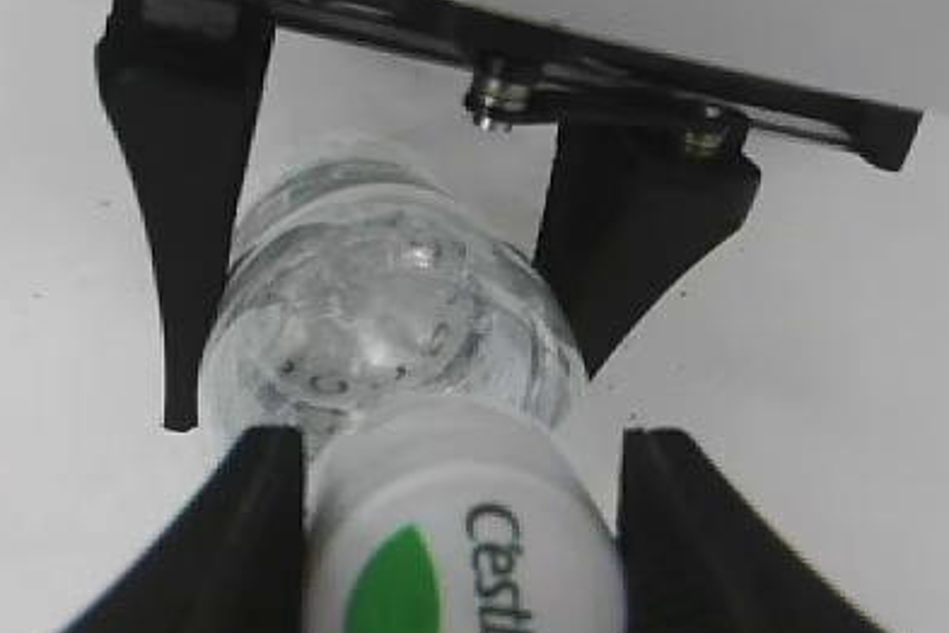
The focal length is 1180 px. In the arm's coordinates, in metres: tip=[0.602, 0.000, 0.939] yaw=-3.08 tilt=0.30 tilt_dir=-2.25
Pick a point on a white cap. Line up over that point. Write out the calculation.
White cap: pixel (462, 590)
Going straight down, the gripper lands at: (467, 523)
Error right in the image ~ -0.004 m
Error up in the image ~ 0.001 m
Image right, in the arm's axes = (cos(yaw), sin(yaw)) = (cos(-3.08), sin(-3.08)) = (-0.998, -0.062)
Image up, in the arm's axes = (-sin(yaw), cos(yaw)) = (0.062, -0.998)
Move = error right * image right + error up * image up = -0.004 * (-0.998, -0.062) + 0.001 * (0.062, -0.998) = (0.004, -0.001) m
Target = tip + move = (0.602, 0.000) + (0.004, -0.001) = (0.606, -0.001) m
Distance to move = sqrt(0.004**2 + (-0.001)**2) = 0.004 m
Lined up already (within 0.02 m)? 0.004 < 0.02, so yes
